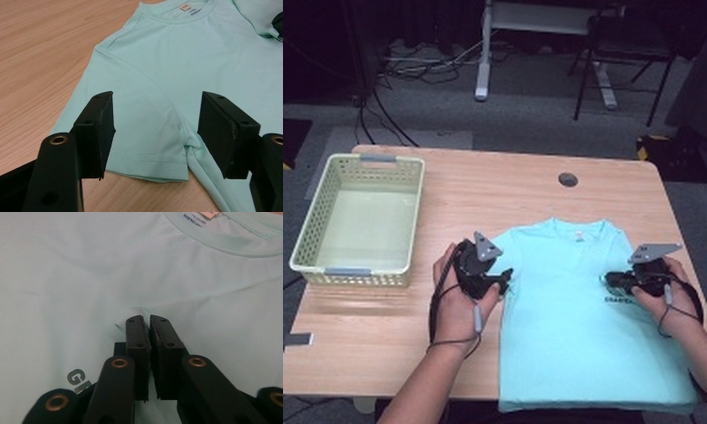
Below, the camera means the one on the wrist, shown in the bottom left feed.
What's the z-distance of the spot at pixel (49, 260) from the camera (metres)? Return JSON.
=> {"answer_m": 0.132}
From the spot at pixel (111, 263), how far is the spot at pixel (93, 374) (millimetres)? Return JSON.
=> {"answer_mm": 76}
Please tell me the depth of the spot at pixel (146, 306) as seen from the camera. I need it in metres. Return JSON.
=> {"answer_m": 0.123}
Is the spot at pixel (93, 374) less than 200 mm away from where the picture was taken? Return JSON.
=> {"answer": true}
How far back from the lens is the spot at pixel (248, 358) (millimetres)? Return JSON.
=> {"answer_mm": 115}
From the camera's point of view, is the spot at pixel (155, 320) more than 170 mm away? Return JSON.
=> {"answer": false}
